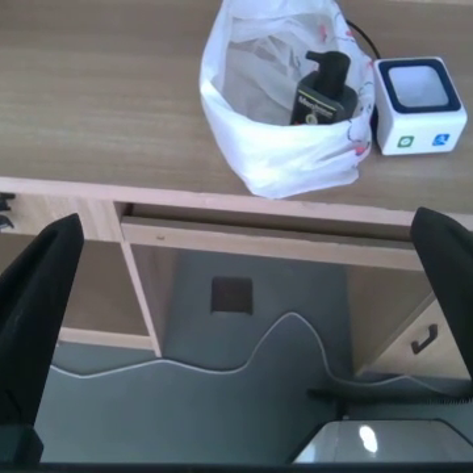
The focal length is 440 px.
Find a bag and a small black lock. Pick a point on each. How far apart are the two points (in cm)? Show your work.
Bag: at (288, 159), depth ~ 43.6 cm
Small black lock: at (1, 222), depth ~ 58.4 cm
Gap in the image plane ~ 35.7 cm
Depth gap = 58.4 - 43.6 = 14.8 cm
Total distance = sqrt(gap in the image plane**2 + depth gap**2) = sqrt(35.7**2 + 14.8**2) = 38.6 cm
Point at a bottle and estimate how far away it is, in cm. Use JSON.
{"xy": [326, 97], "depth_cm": 45.2}
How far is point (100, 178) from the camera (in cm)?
51.5
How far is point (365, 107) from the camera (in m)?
0.456
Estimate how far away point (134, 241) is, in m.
0.631
